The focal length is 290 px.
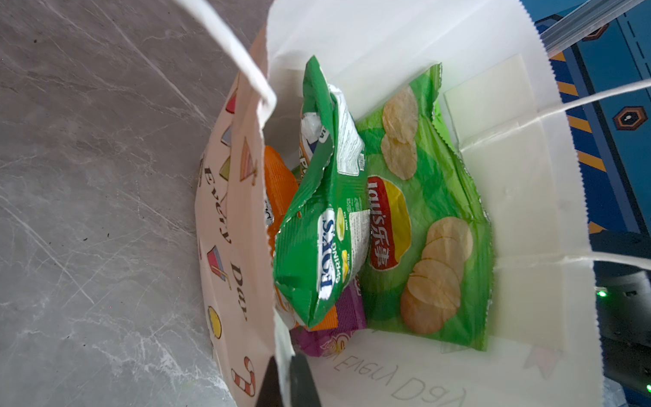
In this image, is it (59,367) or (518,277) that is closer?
(518,277)

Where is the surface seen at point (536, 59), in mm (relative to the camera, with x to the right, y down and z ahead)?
(124, -80, 193)

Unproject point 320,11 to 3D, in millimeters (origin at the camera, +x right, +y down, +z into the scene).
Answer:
(-3, -76, 124)

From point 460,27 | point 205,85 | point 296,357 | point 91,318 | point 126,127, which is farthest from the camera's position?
point 205,85

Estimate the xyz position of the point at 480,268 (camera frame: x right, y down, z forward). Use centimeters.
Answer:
(9.9, 3.9, 20.3)

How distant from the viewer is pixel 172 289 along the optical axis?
29.2 cm

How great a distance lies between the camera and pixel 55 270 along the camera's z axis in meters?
0.25

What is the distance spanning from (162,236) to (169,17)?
0.27 metres

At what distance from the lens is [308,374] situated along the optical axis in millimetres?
83

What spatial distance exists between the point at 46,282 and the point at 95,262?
0.04 metres

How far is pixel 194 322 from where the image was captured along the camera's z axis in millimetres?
295

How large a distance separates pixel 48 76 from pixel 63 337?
25.7 cm

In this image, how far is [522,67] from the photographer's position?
0.20 m

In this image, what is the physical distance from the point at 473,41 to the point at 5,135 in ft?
1.36

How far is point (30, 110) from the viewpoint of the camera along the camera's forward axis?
0.27m

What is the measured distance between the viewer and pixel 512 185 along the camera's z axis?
209mm

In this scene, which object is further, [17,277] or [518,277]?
[17,277]

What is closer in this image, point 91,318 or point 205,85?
point 91,318

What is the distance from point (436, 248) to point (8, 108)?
1.377 ft

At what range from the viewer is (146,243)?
0.29 metres

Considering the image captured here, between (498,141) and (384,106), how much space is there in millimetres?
80

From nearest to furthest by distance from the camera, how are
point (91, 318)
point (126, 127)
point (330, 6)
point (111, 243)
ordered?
1. point (330, 6)
2. point (91, 318)
3. point (111, 243)
4. point (126, 127)

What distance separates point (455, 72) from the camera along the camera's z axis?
0.704 ft
